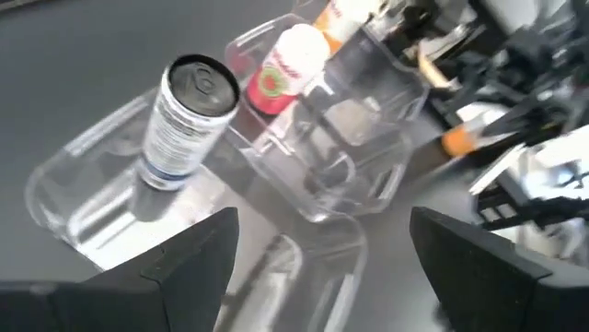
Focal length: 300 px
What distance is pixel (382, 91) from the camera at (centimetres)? 66.8 cm
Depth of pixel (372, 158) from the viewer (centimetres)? 49.2 cm
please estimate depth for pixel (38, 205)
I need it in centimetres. 26.9 cm
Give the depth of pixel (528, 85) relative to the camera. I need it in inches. 16.7 in
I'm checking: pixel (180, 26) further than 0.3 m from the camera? yes
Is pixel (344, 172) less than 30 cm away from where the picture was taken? no
